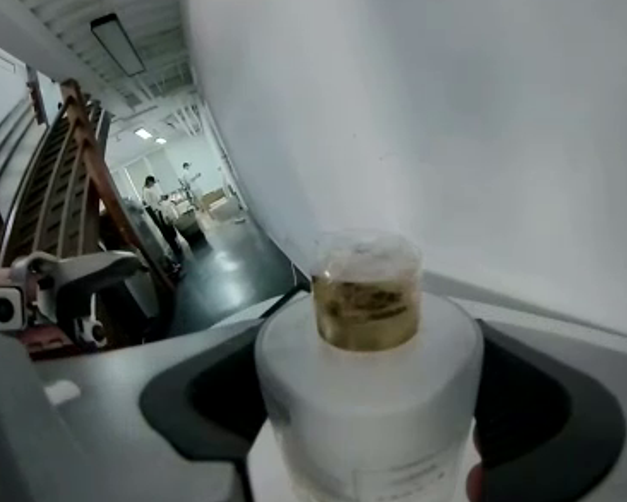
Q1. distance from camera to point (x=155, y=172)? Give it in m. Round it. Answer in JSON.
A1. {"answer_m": 5.86}

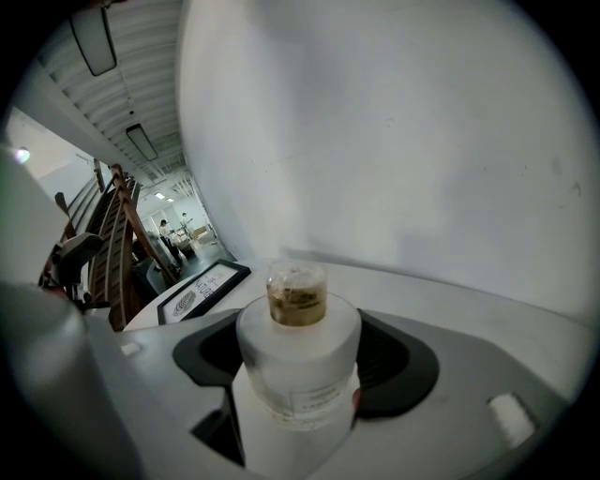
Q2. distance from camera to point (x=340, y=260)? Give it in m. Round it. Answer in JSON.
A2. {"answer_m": 0.28}

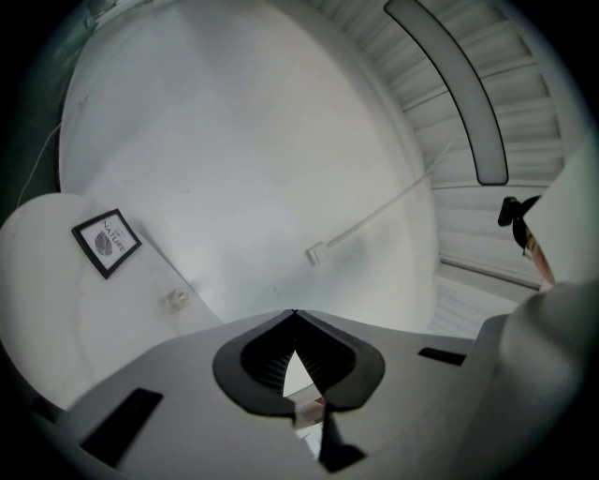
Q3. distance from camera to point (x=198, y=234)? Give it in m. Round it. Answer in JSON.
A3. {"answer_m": 0.58}

